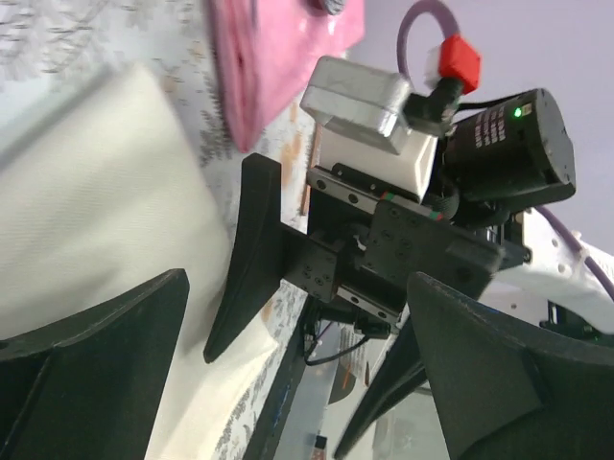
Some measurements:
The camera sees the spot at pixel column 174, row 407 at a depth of 21.9 cm.
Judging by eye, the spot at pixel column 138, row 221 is 16.8 cm from the camera.
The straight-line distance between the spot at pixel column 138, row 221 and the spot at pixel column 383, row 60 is 62.1 cm.
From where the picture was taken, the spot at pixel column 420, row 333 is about 13.3 cm away.
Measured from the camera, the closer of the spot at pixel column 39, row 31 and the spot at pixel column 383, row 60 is the spot at pixel column 39, row 31.
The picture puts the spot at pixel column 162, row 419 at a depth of 20.9 cm.
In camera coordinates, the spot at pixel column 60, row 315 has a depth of 13.7 cm.
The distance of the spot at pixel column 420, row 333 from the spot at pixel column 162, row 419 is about 15.7 cm.
